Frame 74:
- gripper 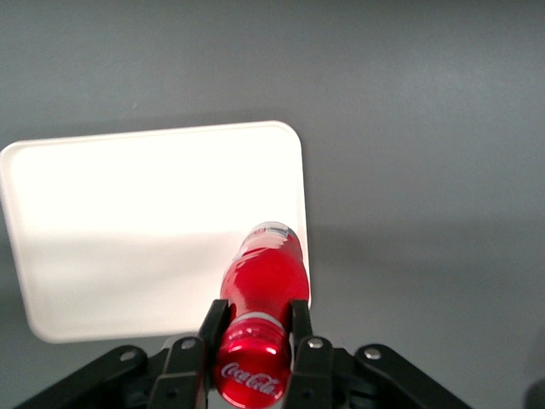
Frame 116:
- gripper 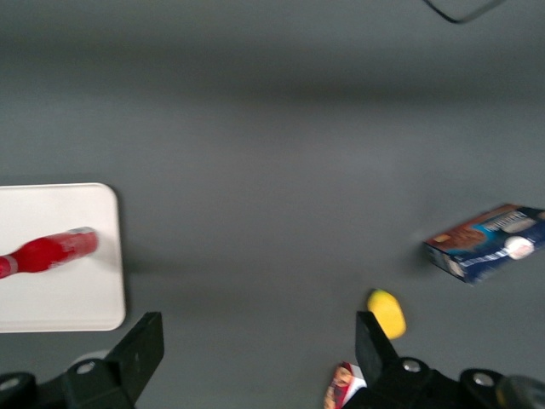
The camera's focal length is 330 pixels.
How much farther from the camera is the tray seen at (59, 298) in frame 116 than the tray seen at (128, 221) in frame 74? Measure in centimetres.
16.4 centimetres
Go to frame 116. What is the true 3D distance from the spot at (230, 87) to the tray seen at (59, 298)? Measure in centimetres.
49.2 centimetres
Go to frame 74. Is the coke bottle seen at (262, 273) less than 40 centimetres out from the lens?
Yes
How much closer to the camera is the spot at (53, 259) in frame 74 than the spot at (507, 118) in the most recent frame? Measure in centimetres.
11.4 centimetres
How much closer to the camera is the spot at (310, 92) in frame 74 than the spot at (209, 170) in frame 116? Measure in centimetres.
16.0 centimetres
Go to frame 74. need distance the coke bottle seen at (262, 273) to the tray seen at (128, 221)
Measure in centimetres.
31.7 centimetres
